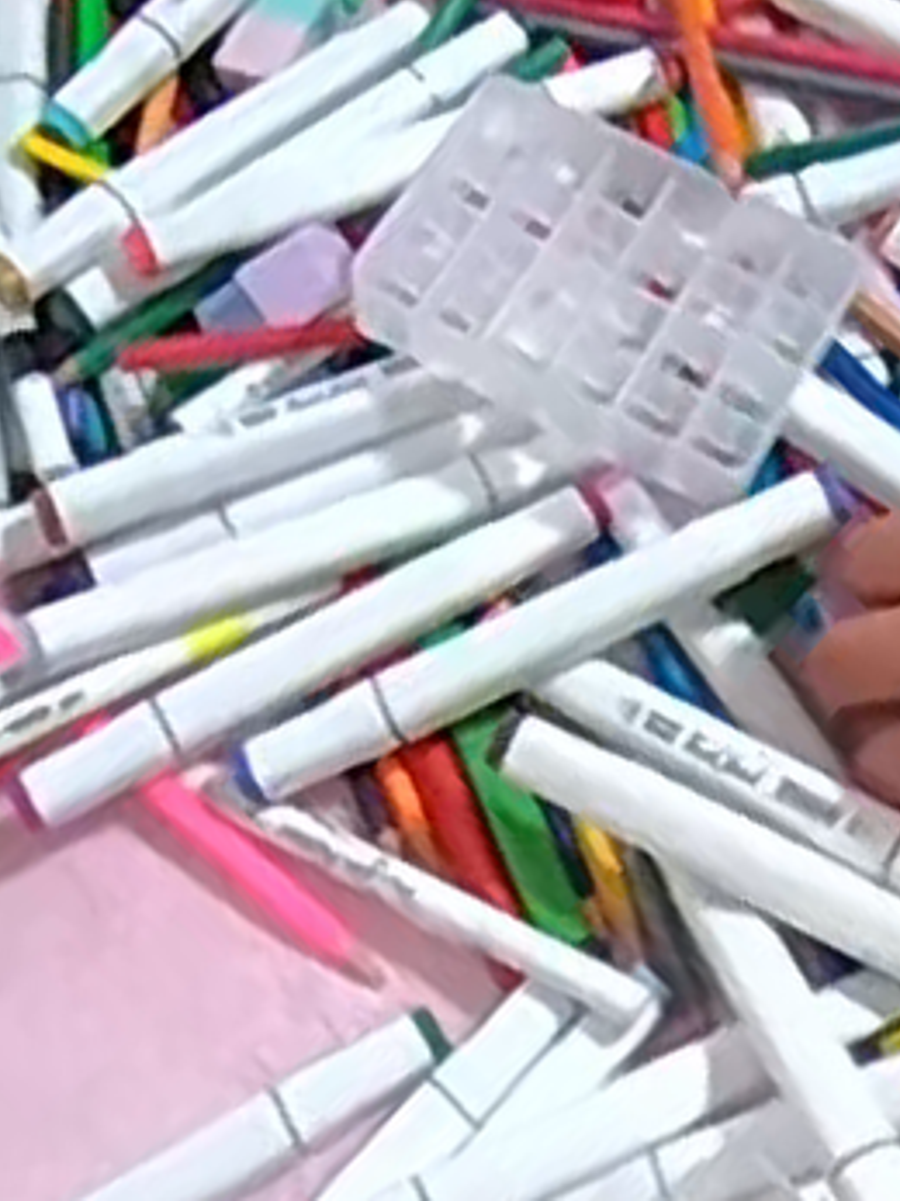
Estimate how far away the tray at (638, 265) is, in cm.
54.7
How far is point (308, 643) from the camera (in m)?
0.524
